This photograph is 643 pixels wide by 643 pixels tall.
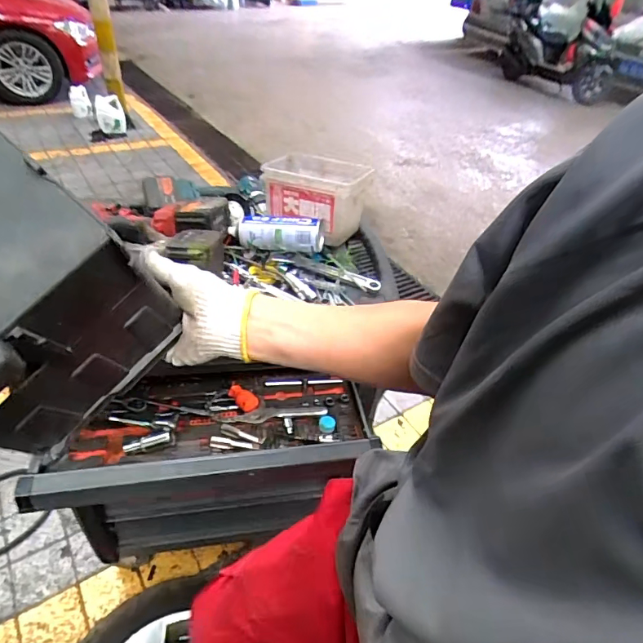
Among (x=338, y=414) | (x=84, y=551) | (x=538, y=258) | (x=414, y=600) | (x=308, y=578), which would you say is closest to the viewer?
(x=538, y=258)

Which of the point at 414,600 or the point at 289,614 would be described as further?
the point at 289,614

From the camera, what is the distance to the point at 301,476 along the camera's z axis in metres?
0.769

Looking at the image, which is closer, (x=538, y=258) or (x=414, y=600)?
(x=538, y=258)

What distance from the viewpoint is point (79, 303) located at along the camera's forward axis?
1.129 ft

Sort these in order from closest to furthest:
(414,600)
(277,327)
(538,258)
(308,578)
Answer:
(538,258) < (414,600) < (277,327) < (308,578)

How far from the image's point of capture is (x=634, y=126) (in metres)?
0.230

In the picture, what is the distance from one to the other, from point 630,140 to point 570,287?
0.078m

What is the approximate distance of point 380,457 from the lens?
621mm

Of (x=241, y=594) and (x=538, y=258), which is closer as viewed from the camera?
(x=538, y=258)

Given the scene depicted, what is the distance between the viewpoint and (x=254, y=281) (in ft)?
2.838

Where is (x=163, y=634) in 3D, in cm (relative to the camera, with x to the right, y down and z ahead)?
(-36.8, 72.9, 106.8)

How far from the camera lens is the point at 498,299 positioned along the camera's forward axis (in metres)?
0.283

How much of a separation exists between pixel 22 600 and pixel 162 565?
371mm

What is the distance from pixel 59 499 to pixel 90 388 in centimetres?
37.8

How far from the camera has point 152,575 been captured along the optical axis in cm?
134.5

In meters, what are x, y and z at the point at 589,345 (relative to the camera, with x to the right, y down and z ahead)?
(0.137, 0.012, 0.234)

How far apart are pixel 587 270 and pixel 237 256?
2.471ft

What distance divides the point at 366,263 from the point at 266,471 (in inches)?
17.81

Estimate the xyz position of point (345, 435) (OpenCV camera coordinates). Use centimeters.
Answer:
(4.4, 20.9, 83.9)

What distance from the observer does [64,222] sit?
1.069 ft

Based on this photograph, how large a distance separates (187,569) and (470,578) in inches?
50.83

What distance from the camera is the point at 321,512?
61.7cm
